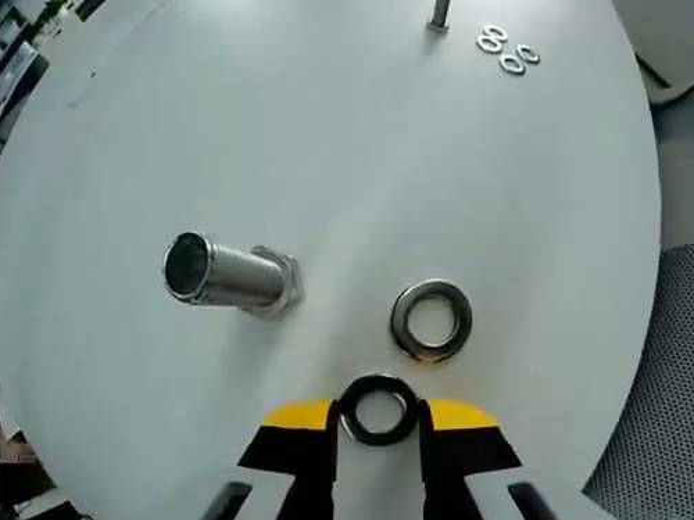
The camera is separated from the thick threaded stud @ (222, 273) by 2.9 inches.
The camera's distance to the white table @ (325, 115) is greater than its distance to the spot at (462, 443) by 3.1 inches.
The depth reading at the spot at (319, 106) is 5.8 inches.
